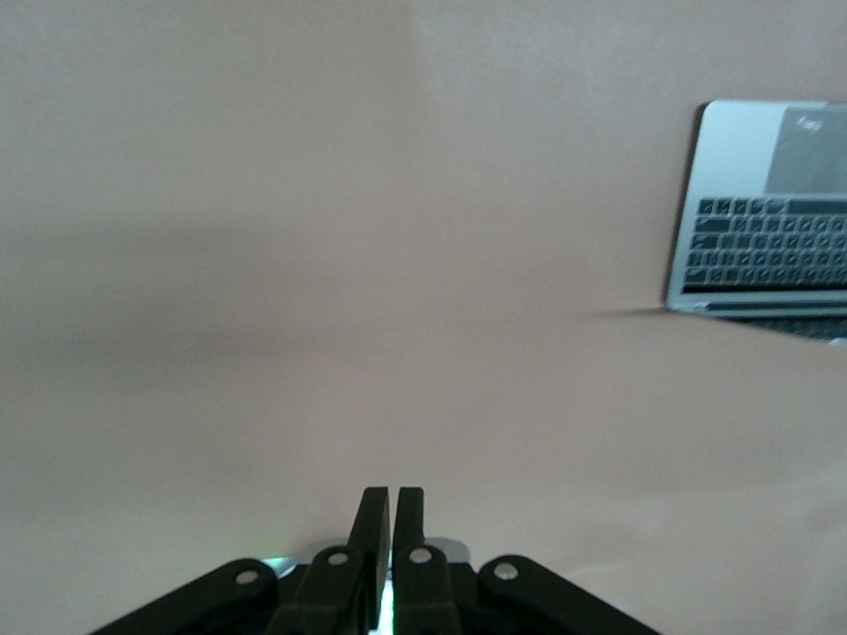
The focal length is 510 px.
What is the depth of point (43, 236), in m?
0.468
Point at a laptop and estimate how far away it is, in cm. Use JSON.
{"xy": [760, 254], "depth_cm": 54.8}
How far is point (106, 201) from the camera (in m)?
0.464
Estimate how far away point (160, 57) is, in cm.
42.7
